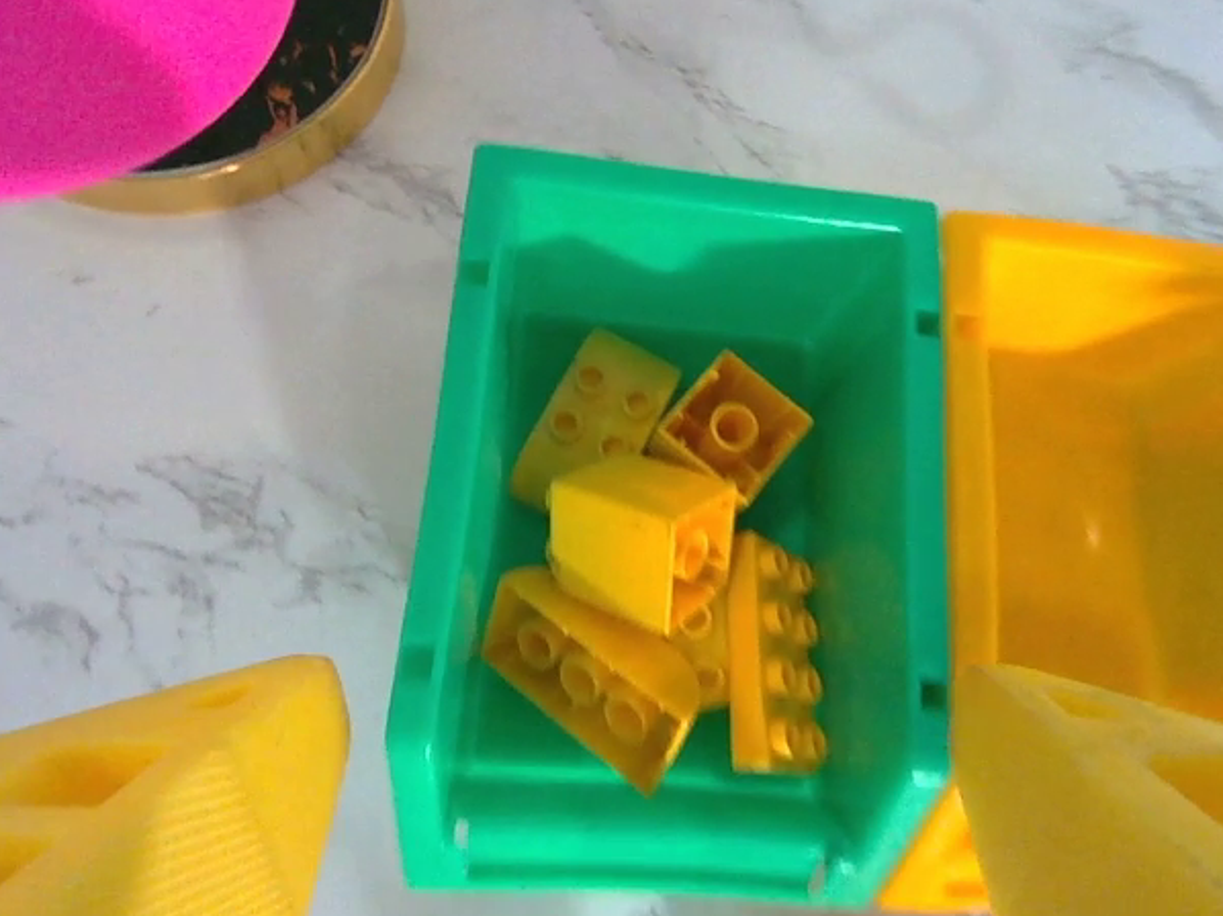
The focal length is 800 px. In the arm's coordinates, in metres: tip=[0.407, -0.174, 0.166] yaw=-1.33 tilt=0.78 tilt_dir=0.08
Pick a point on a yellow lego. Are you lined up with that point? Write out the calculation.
Yellow lego: at (606, 679)
Where the gripper would land if lowered vertically: (579, 677)
Offset right in the image ≈ 0.007 m
Offset up in the image ≈ 0.000 m
Image right, in the arm's axes = (cos(yaw), sin(yaw)) = (cos(-1.33), sin(-1.33)) = (0.238, -0.971)
Image up, in the arm's axes = (-sin(yaw), cos(yaw)) = (0.971, 0.238)
Move = offset right × image right + offset up × image up = 0.007 × (0.238, -0.971) + 0.000 × (0.971, 0.238) = (0.002, -0.007) m
New position = tip + move = (0.407, -0.174) + (0.002, -0.007) = (0.409, -0.181) m
Distance to move = √(0.002² + (-0.007)²) = 0.007 m
Lined up (within 0.02 m)? 0.007 < 0.02, so yes
